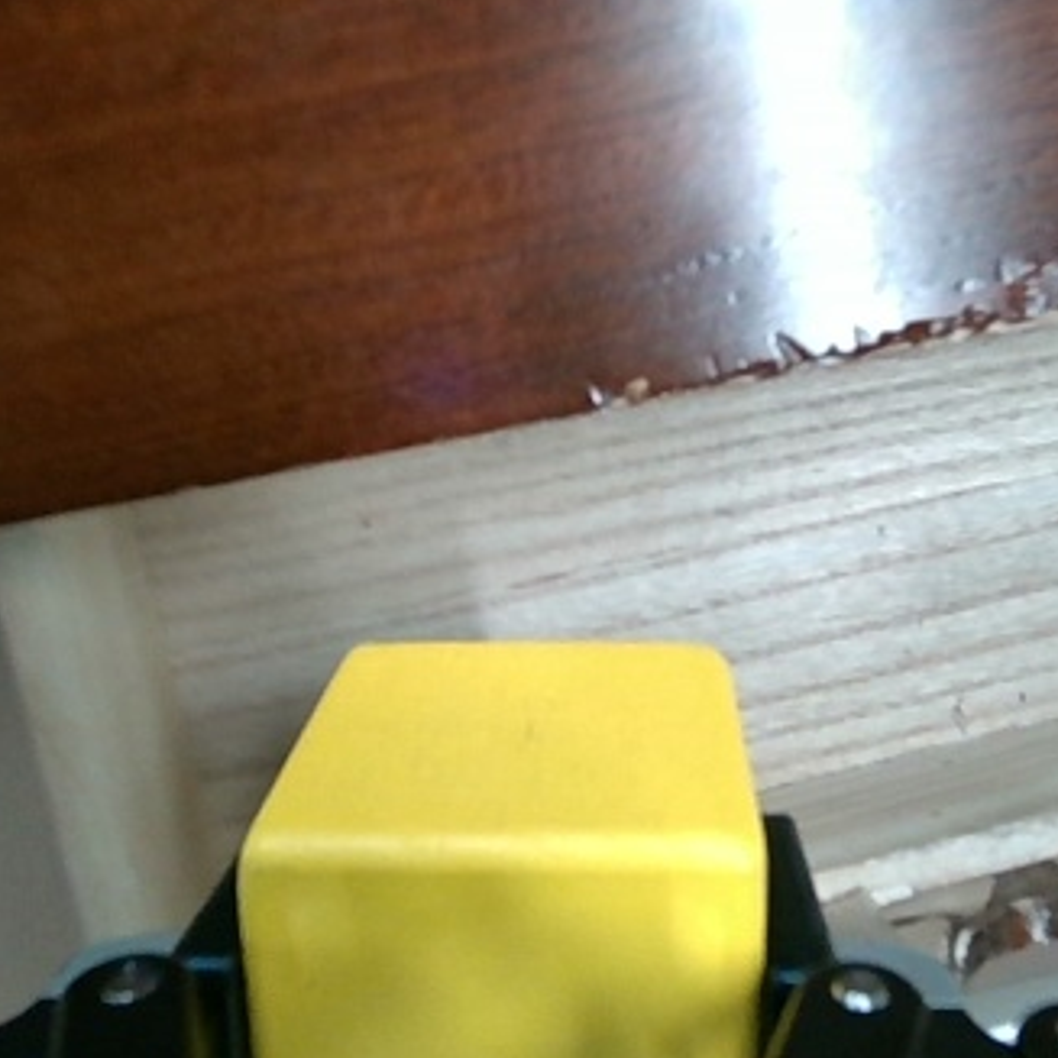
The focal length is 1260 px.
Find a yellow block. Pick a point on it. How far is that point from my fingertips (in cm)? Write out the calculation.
Where the fingertips would meet: at (537, 881), depth ~ 16.4 cm
Yellow block: at (499, 881), depth ~ 11.5 cm
Ahead = object depth - fingertip depth = 11.5 - 16.4 = -4.9 cm
Right of the fingertips ~ 0.0 cm
Down from the fingertips ~ -1.8 cm
Distance = sqrt(ahead**2 + right**2 + down**2) = sqrt((-4.9)**2 + 0.0**2 + (-1.8)**2) = 5.2 cm
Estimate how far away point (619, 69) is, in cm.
16.6
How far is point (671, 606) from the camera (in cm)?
26.1
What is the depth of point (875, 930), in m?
0.228
